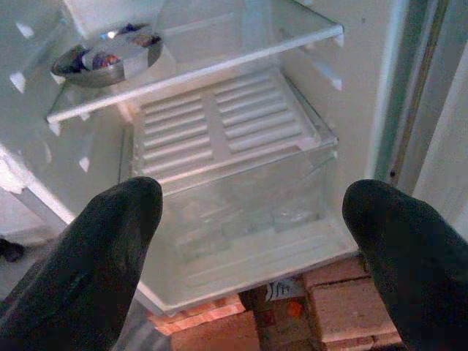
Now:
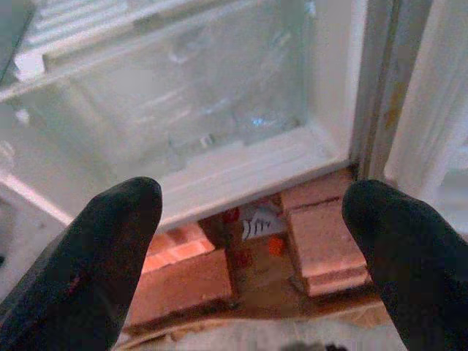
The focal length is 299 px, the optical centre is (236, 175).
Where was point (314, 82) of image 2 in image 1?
[332, 192]
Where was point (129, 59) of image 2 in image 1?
[207, 185]
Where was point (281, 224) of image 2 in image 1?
[299, 290]
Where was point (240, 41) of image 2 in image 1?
[283, 171]
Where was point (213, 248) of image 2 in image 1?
[244, 309]
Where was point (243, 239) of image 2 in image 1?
[267, 300]
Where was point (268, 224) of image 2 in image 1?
[287, 288]
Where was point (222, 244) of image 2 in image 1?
[250, 305]
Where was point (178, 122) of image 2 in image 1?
[230, 218]
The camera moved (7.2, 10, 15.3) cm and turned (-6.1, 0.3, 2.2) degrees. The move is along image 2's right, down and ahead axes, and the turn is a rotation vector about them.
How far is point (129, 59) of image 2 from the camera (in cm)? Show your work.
In image 1: (207, 185)
Lens distortion: small
Without the rotation = (207, 185) rotated by (6.1, -0.3, -2.2) degrees = (205, 154)
Disparity in y = 154 - 59 = 95 px
Pixels from centre = 154 - 175 = -21 px
Depth = (focal length × move down - pixels from centre × move ahead) / disparity = (299 × 10 - (-21) × 15.3) / 95 = (2990 - (-321.3)) / 95 = 3311.3 / 95 = 34.9 cm
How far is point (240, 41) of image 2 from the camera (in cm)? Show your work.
In image 1: (283, 171)
Lens distortion: small
Without the rotation = (283, 171) rotated by (6.1, -0.3, -2.2) degrees = (281, 137)
Disparity in y = 137 - 41 = 96 px
Pixels from centre = 137 - 175 = -38 px
Depth = (focal length × move down - pixels from centre × move ahead) / disparity = (299 × 10 - (-38) × 15.3) / 96 = (2990 - (-581.4)) / 96 = 3571.4 / 96 = 37.2 cm
